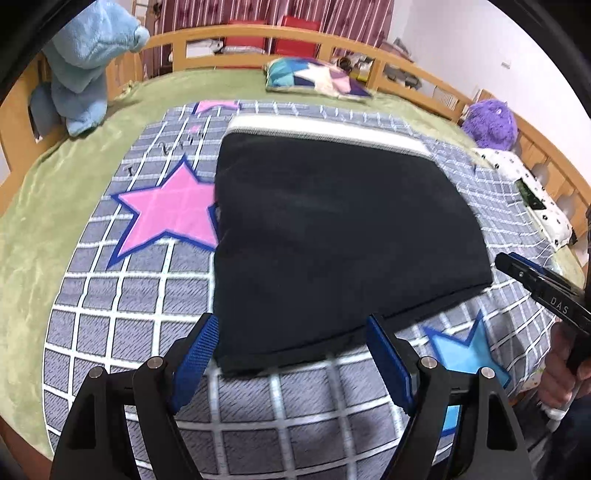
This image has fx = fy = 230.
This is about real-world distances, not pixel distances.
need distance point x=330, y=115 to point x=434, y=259 43.5 centimeters.
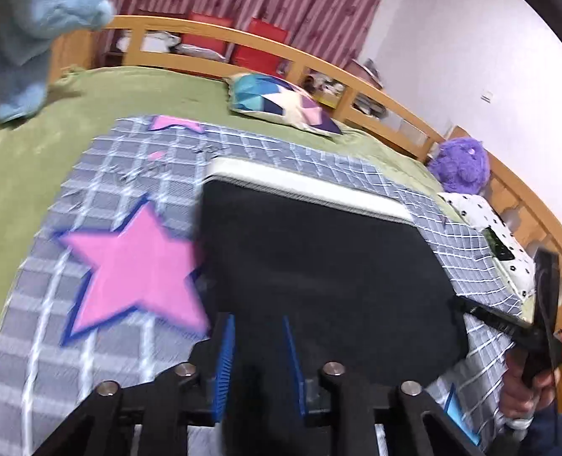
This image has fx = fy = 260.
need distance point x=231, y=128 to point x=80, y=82 57.9 centimeters.
